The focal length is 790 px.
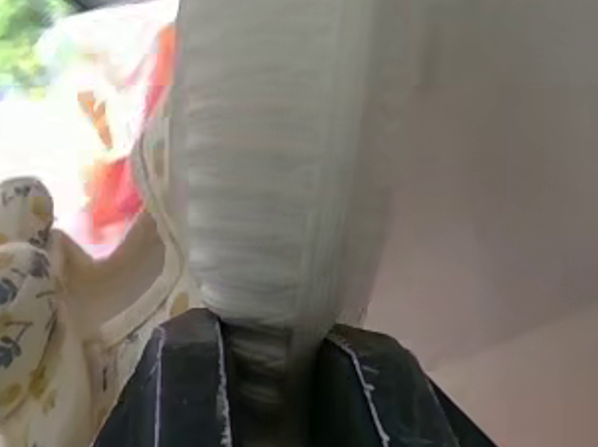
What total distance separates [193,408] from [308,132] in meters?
0.032

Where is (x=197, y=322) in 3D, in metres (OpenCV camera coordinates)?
(-0.011, 0.011, 0.085)

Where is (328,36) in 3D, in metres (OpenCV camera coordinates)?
(0.003, -0.020, 0.086)

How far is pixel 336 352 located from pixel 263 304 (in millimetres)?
10

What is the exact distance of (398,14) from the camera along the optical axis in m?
0.089

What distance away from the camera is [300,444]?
9.1cm

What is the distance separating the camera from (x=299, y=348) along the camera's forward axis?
0.087 m

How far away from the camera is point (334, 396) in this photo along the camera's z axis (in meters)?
0.079

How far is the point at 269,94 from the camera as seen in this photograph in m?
0.087

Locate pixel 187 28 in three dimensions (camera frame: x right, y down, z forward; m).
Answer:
(-0.013, -0.023, 0.095)

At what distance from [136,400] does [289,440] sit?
2.4 cm

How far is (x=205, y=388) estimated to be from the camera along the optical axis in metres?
0.072

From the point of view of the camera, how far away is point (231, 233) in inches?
3.46

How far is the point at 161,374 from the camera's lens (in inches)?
2.90

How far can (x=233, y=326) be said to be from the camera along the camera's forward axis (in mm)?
88
